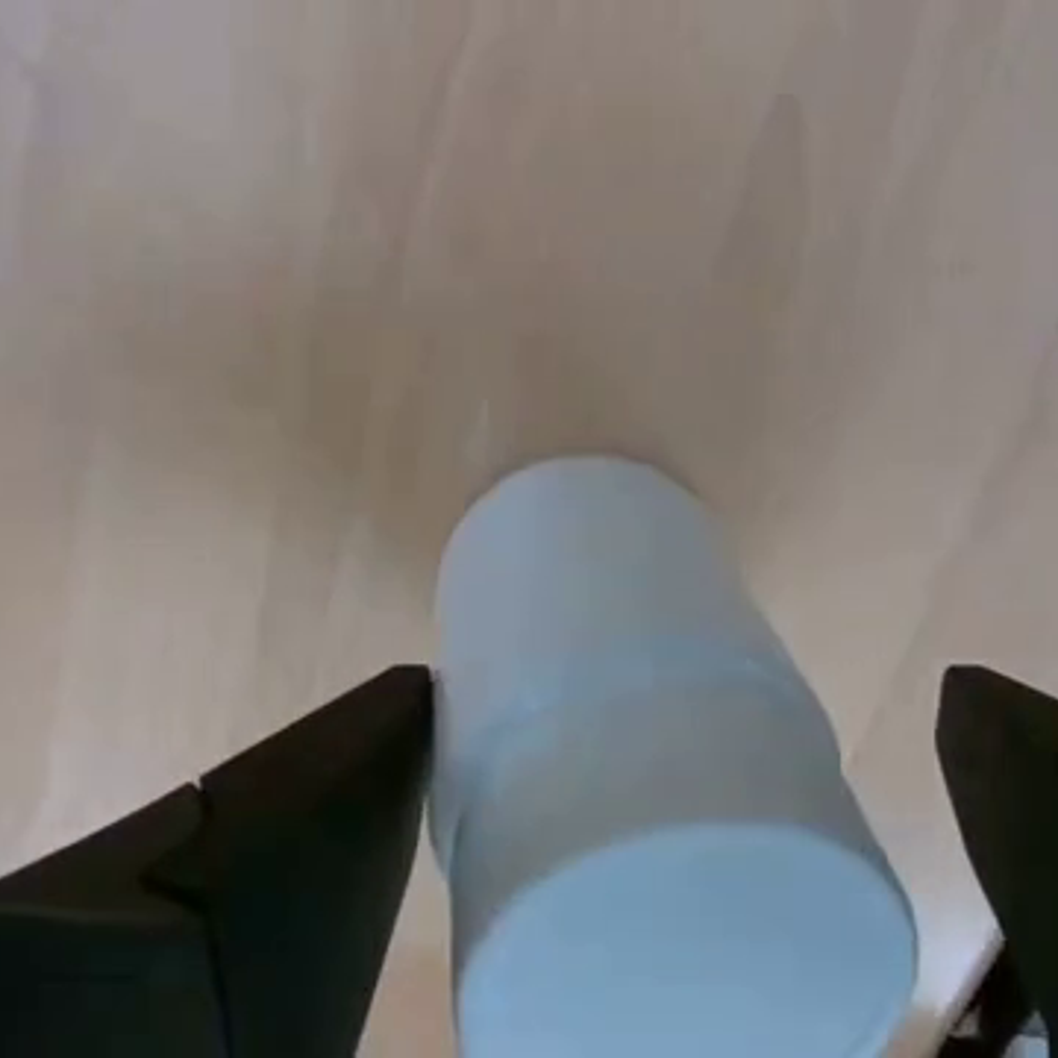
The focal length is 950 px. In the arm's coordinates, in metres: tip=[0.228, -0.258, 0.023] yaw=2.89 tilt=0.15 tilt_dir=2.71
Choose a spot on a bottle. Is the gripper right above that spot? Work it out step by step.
Bottle: at (633, 739)
Going straight down, the gripper lands at: (654, 703)
Error right in the image ≈ -0.009 m
Error up in the image ≈ 0.013 m (as if seen from straight overhead; perspective puts the point's pixel below the landing spot)
Image right, in the arm's axes = (cos(yaw), sin(yaw)) = (cos(2.89), sin(2.89)) = (-0.969, 0.249)
Image up, in the arm's axes = (-sin(yaw), cos(yaw)) = (-0.249, -0.969)
Move = error right × image right + error up × image up = -0.009 × (-0.969, 0.249) + 0.013 × (-0.249, -0.969) = (0.005, -0.015) m
Goal = tip + move = (0.228, -0.258) + (0.005, -0.015) = (0.233, -0.273) m
Distance to move = √(0.005² + (-0.015)²) = 0.016 m
Lined up (within 0.02 m)? 0.016 < 0.02, so yes
